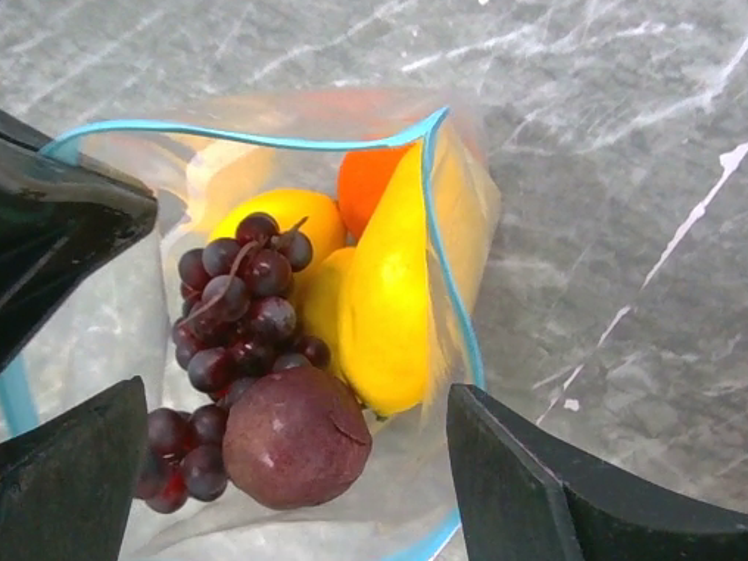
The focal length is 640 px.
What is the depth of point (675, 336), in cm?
34.4
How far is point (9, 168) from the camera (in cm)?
11.5
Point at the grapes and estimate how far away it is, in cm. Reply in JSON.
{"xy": [236, 308], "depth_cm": 26.9}
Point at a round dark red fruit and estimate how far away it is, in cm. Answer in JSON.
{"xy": [295, 438], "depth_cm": 24.0}
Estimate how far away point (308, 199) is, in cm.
33.7
